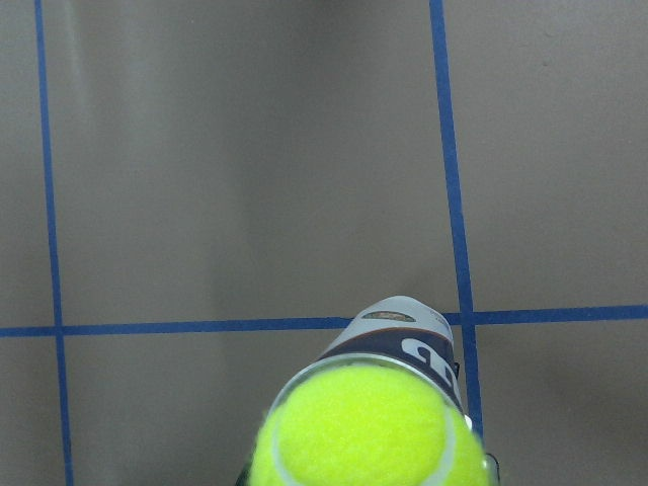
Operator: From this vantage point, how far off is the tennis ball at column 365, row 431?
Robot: 13.7 cm
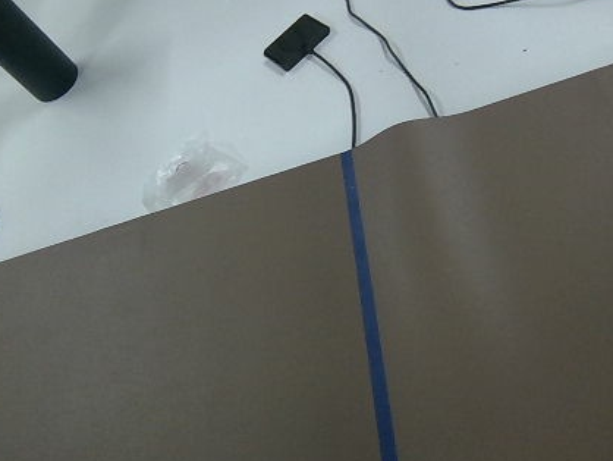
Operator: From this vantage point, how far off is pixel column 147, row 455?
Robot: 49.1 cm
